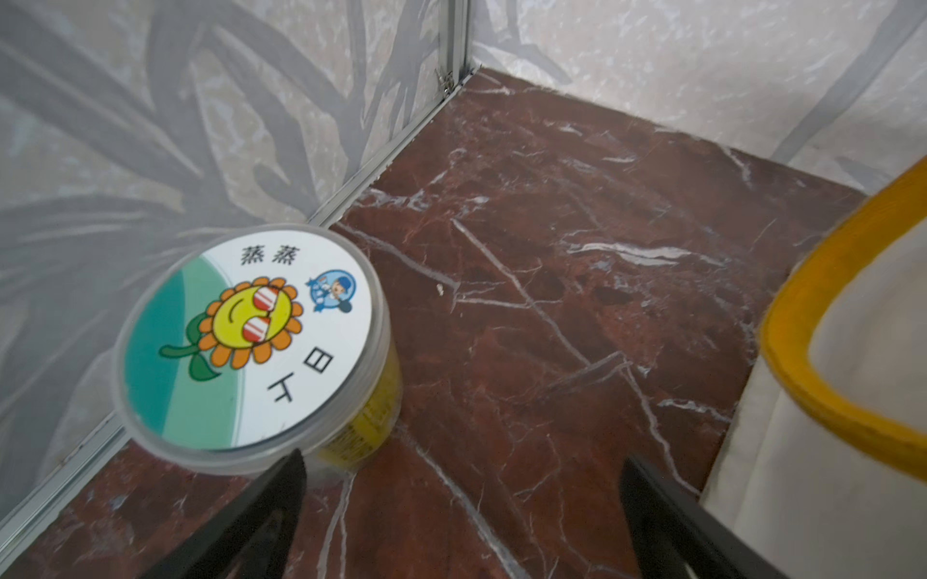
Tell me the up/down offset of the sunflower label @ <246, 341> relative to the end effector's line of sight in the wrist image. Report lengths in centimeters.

In the tool frame, the sunflower label @ <246, 341>'s up/down displacement from the approach line is 2.7 centimeters up.

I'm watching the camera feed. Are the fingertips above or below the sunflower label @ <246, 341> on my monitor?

The fingertips appear below the sunflower label @ <246, 341> in the image.

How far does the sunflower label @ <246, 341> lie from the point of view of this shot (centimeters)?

The sunflower label @ <246, 341> lies at roughly 10.4 centimeters from the camera.

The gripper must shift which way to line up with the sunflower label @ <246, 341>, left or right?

To bring the tool in line with the sunflower label @ <246, 341>, nudge it left.

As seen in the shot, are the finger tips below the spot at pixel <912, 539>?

No.

